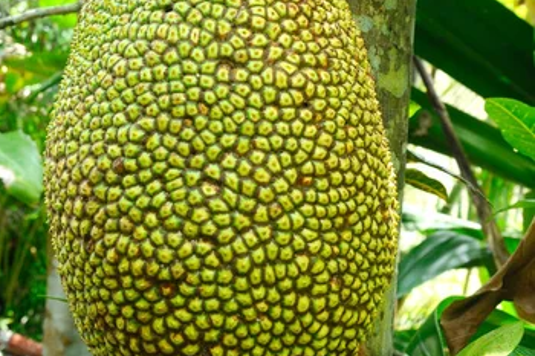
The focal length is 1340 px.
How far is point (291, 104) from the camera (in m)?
0.966
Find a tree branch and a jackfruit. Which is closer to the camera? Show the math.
Tree branch: pixel (465, 170), depth ≈ 157.4 cm
Jackfruit: pixel (220, 178), depth ≈ 94.0 cm
Depths: 94.0 < 157.4
Closer to the camera: jackfruit
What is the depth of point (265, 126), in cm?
95.6
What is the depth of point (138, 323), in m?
0.947
